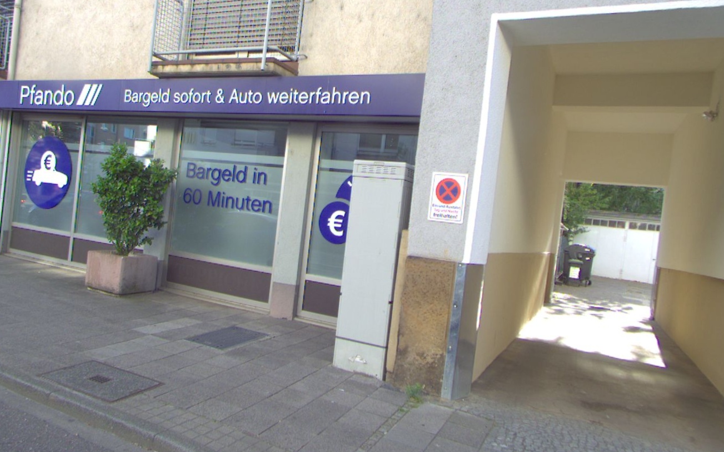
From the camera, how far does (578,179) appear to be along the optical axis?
14.1 m

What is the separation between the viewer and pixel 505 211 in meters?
6.06

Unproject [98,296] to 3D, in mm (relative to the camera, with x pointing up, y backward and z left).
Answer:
(-890, -6835, 3439)

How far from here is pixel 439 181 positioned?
4.77 m

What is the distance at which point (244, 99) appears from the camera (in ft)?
21.8

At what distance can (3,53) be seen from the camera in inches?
357

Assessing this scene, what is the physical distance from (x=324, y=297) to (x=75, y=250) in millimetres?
4503

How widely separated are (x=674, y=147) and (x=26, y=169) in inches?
531

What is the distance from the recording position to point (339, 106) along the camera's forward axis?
6.15 meters

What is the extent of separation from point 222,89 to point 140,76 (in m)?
2.03

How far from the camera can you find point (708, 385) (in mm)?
6863

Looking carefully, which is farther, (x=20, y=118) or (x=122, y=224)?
(x=20, y=118)

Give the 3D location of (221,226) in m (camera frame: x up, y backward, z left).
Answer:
(0.00, -7.44, 1.95)

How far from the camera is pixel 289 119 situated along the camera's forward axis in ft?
22.4

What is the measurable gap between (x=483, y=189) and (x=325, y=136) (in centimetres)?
286

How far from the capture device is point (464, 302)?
4638mm

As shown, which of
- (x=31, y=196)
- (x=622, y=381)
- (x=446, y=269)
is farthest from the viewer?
(x=31, y=196)

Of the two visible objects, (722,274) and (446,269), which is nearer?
(446,269)

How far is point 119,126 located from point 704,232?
964 cm

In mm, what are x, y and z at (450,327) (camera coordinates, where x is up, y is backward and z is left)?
(-819, -4669, -724)

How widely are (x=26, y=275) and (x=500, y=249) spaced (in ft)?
21.6

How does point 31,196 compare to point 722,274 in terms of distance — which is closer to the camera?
point 722,274

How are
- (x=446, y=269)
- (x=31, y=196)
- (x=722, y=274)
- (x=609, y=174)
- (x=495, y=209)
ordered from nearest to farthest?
(x=446, y=269) → (x=495, y=209) → (x=722, y=274) → (x=31, y=196) → (x=609, y=174)
